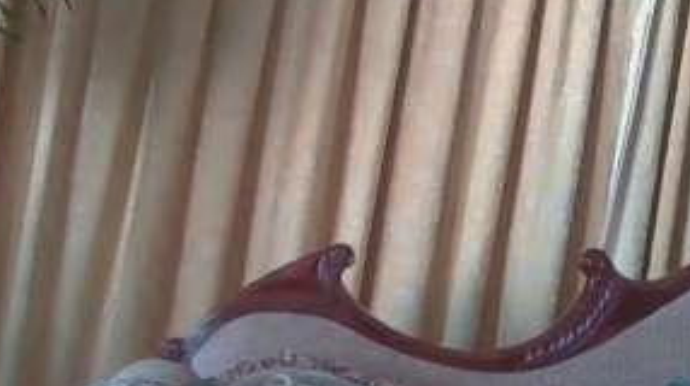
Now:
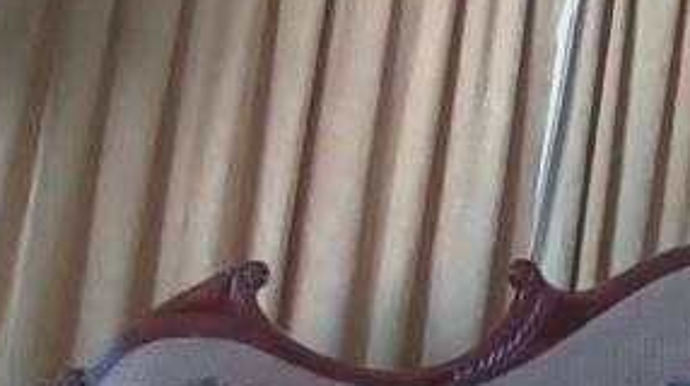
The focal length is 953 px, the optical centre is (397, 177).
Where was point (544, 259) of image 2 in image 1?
[616, 249]
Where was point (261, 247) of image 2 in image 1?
[347, 230]
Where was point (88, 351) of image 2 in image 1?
[185, 322]
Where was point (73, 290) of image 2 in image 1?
[171, 268]
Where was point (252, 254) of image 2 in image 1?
[338, 237]
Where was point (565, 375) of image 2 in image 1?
[632, 359]
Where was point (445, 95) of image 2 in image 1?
[523, 90]
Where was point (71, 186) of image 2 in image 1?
[170, 171]
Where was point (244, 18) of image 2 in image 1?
[334, 15]
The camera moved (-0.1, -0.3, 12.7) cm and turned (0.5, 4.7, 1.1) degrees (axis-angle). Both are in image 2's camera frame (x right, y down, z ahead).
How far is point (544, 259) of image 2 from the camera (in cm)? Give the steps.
Same point in image 1: (616, 249)
Lens distortion: small
Corrected for the turn = (616, 249) rotated by (-0.5, -4.7, -1.1) degrees = (537, 253)
Shift in x = 537 - 544 = -7 px, too small to triangulate
Depth by eye ≈ 251.3 cm
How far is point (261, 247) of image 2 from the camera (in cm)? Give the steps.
Same point in image 1: (347, 230)
Lens distortion: small
Corrected for the turn = (347, 230) rotated by (-0.5, -4.7, -1.1) degrees = (269, 241)
Shift in x = 269 - 261 = 8 px, too small to triangulate
Depth by eye ≈ 245.2 cm
